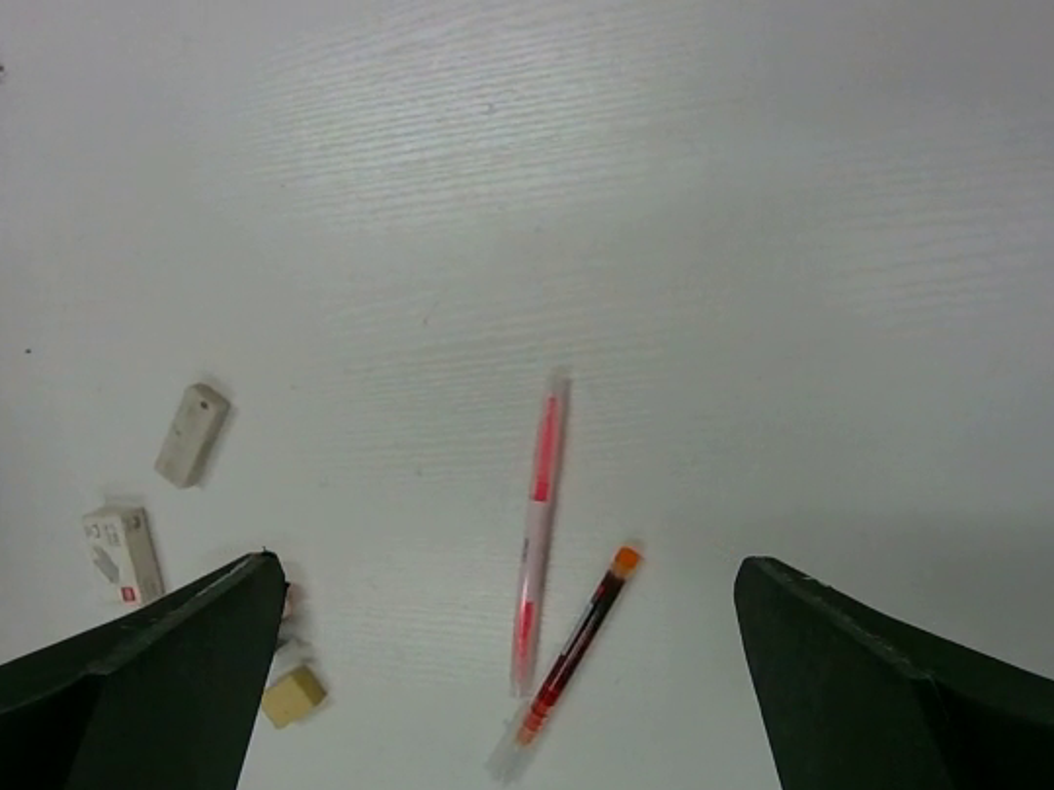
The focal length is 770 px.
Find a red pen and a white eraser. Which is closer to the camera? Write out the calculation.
Red pen: pixel (547, 457), depth ≈ 32.9 cm
White eraser: pixel (184, 457), depth ≈ 38.9 cm
Comparison: 32.9 < 38.9
Closer: red pen
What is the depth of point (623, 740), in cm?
35.3
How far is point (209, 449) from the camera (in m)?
0.394
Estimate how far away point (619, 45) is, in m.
0.280
